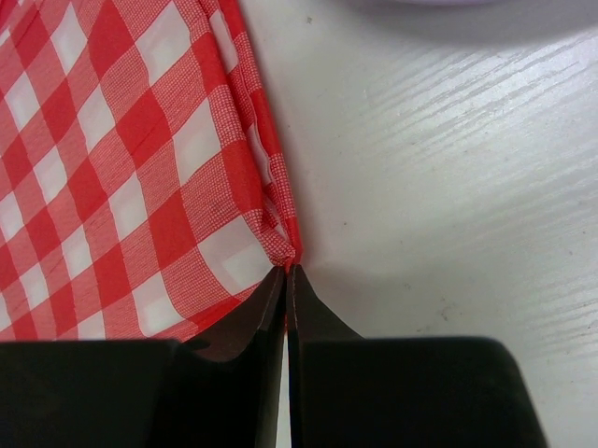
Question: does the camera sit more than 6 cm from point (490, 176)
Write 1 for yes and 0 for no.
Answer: 1

